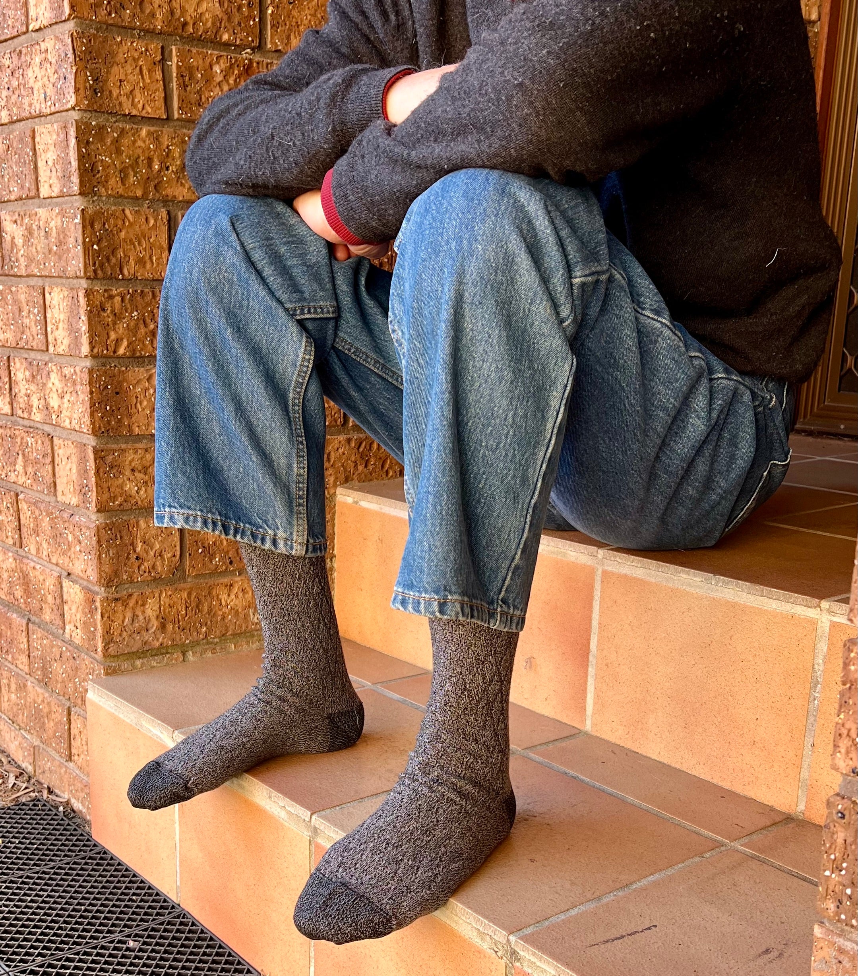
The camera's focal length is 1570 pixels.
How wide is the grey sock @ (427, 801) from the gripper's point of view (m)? Looks like 0.10 m.
